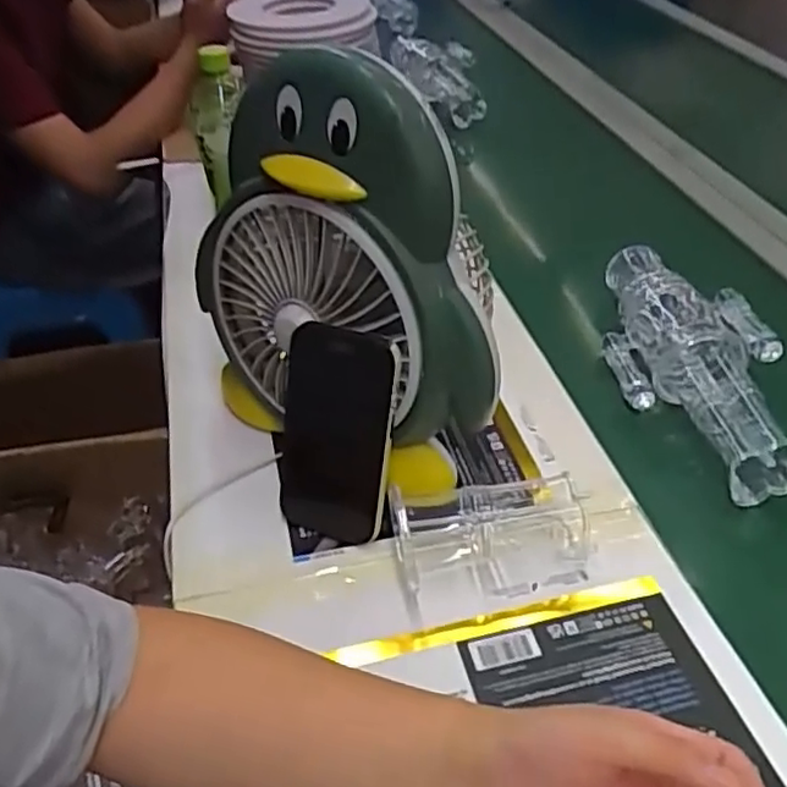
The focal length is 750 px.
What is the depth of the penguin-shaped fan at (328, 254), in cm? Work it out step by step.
Edge pixels: (391, 65), (394, 445)
Actual size ≈ 26.5 cm
Size in the image = √((394 − 391)² + (445 − 65)²) = 380 px
Distance = focal length × actual size / size in the image = 750 × 26.5 / 380 = 52.3 cm
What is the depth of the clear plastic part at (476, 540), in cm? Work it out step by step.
Edge pixels: (393, 557), (588, 536)
Actual size ≈ 13.2 cm
Size in the image = √((588 − 393)² + (557 − 536)²) = 196 px
Distance = focal length × actual size / size in the image = 750 × 13.2 / 196 = 50.5 cm
